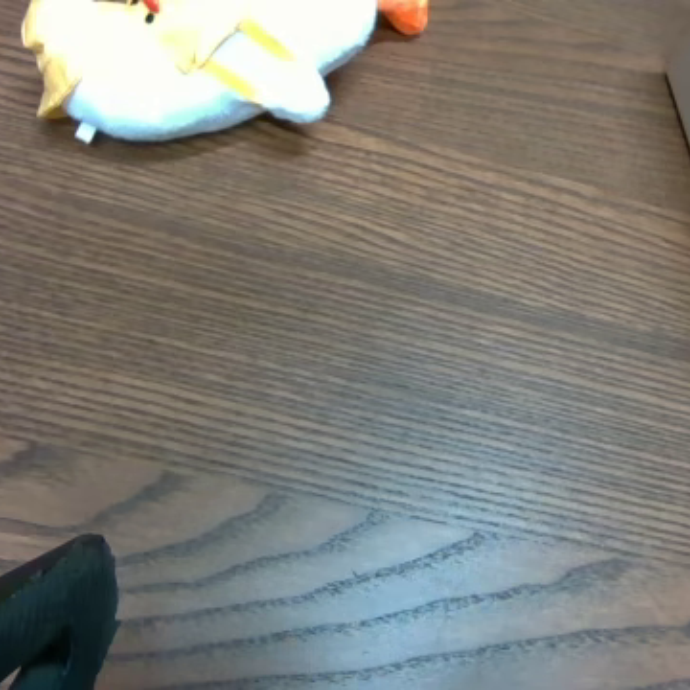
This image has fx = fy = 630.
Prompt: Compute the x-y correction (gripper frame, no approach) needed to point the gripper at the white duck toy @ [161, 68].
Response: Left by 3.5 in, up by 2.6 in

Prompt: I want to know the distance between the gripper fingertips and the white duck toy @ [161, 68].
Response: About 7.7 in

